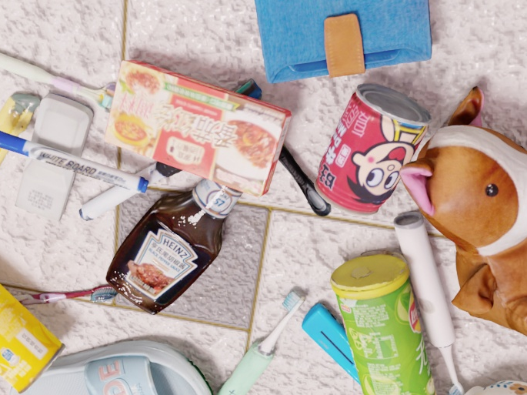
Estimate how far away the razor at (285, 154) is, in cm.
62.7
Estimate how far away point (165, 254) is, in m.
0.651
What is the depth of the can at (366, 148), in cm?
58.8
